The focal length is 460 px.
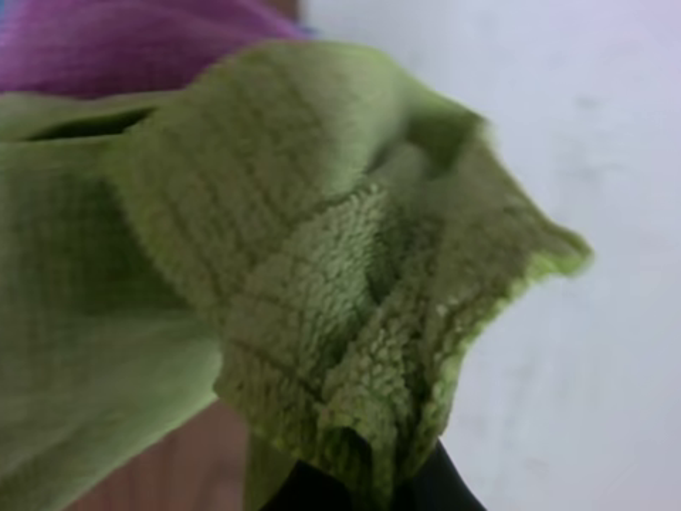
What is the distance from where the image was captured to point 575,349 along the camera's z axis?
10.92 inches

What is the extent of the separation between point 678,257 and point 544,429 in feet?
0.459

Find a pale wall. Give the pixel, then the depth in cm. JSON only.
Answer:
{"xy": [651, 213], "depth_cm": 23.8}

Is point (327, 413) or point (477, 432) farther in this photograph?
point (477, 432)

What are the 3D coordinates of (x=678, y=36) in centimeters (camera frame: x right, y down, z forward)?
(16.3, -10.6, 20.9)

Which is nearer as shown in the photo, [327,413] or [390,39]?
[327,413]

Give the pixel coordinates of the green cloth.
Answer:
[268,284]

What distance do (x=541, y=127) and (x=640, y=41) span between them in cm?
5.8

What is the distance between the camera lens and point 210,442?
289 millimetres

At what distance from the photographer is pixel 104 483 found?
0.762ft

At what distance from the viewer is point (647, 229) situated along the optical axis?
24.1 centimetres

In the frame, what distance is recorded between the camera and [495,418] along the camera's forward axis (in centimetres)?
30.7

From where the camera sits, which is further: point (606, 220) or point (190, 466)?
point (190, 466)

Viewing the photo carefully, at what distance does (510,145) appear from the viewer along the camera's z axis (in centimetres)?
24.0

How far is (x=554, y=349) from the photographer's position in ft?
0.918

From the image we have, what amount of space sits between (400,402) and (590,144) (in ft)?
0.703

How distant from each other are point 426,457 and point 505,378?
25.2cm

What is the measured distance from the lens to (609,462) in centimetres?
30.1

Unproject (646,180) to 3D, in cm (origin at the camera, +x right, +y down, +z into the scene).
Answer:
(16.2, -4.0, 23.2)
